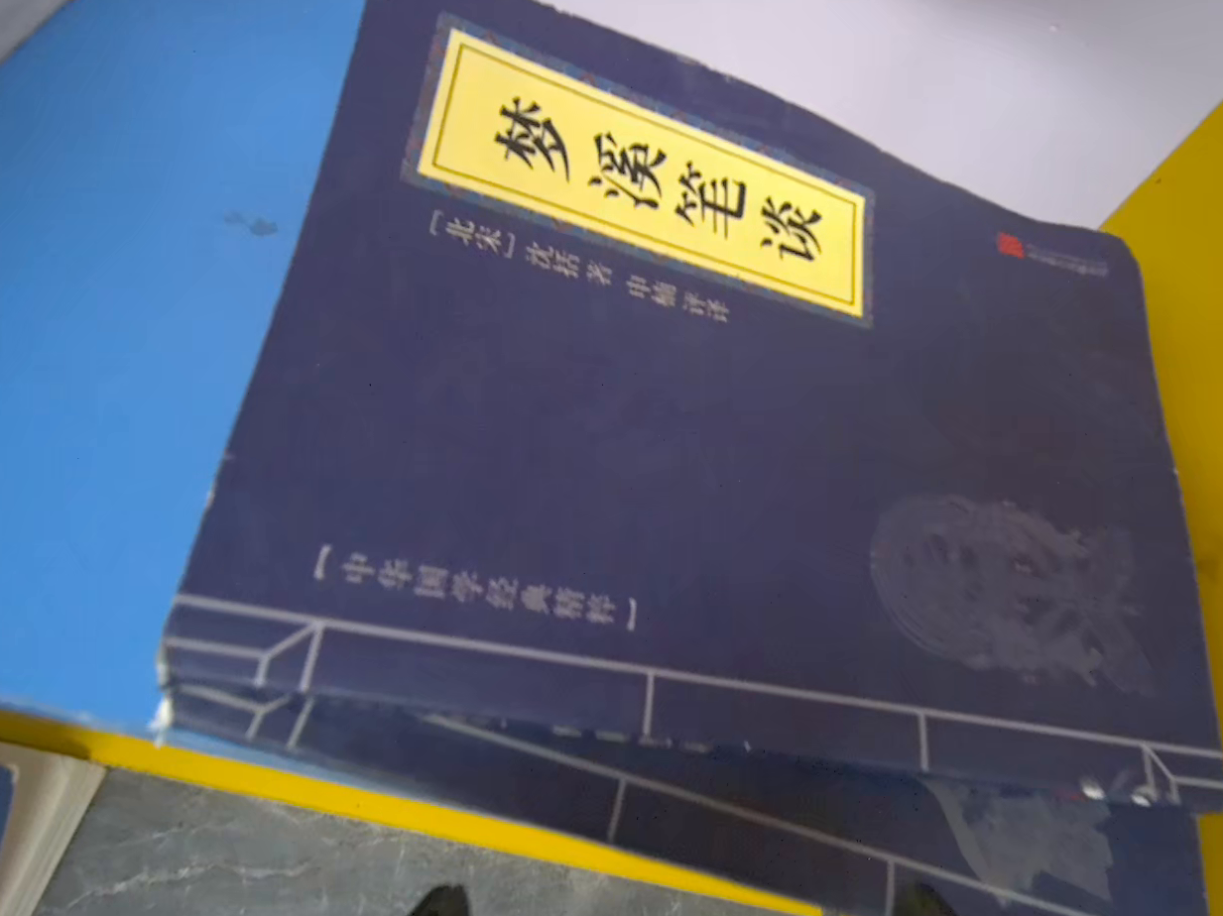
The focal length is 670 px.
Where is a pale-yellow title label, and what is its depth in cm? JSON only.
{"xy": [533, 138], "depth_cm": 13.1}
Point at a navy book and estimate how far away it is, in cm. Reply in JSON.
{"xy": [698, 448], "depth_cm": 12.0}
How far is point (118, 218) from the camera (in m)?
0.13
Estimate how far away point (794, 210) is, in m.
0.14
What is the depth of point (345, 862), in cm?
22.2
